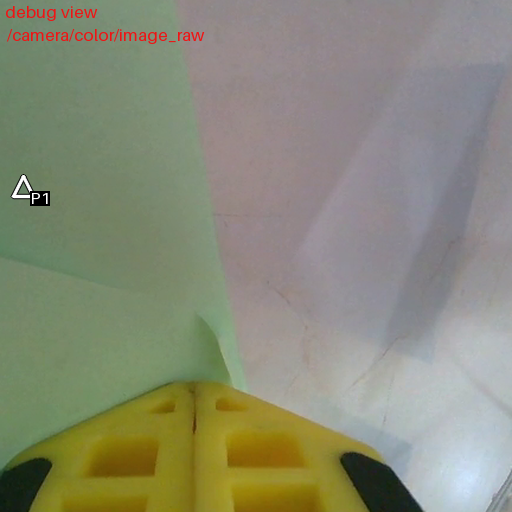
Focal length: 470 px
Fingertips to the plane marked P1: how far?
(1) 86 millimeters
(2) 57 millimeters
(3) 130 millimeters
2
